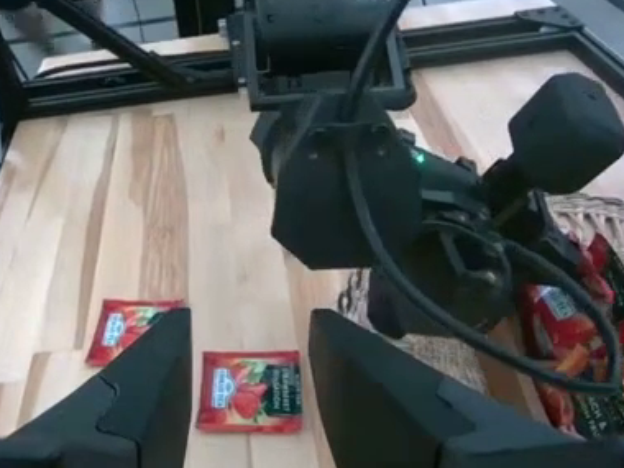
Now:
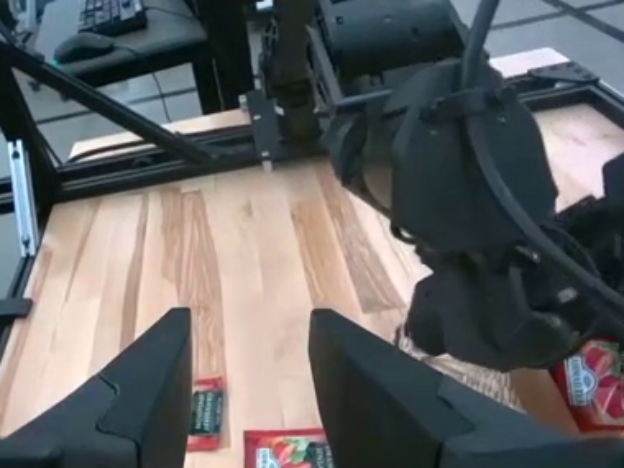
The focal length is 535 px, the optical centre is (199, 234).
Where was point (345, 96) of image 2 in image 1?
moved
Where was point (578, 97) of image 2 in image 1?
[560, 43]
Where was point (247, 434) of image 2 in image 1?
[205, 355]
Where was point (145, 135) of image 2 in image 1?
[120, 54]
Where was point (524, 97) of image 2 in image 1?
[507, 40]
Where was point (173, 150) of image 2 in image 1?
[147, 71]
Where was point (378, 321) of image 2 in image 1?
hidden
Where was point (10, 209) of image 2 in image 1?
out of view
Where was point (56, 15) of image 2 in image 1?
out of view
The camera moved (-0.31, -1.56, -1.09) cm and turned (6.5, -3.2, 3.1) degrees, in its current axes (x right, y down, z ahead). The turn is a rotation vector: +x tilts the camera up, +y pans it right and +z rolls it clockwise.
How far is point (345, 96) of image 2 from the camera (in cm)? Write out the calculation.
Same point in image 1: it moved, so can't triangulate
Depth by eye ≈ 27.5 cm
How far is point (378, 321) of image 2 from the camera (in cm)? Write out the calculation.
Same point in image 1: hidden, so can't triangulate
Depth by eye ≈ 48.3 cm
